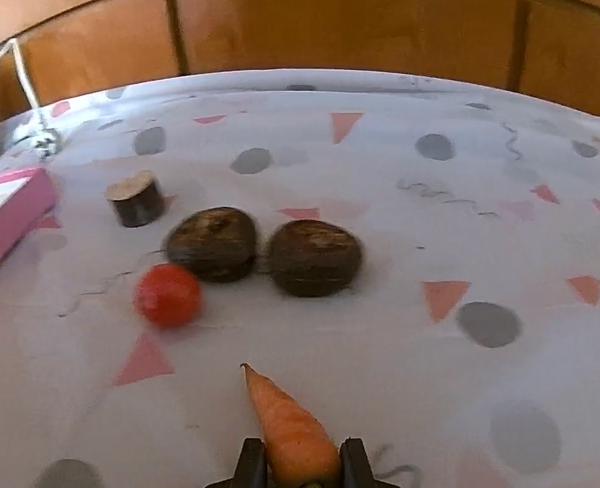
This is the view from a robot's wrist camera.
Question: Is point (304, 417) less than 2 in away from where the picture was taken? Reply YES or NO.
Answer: NO

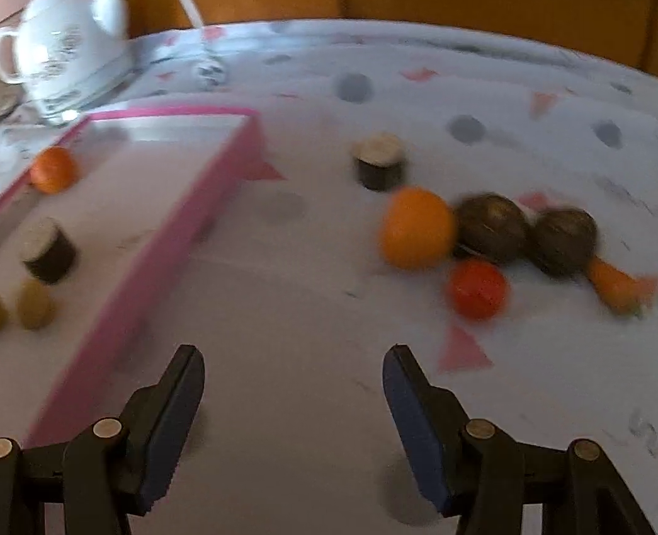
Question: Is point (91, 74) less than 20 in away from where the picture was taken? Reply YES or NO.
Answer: YES

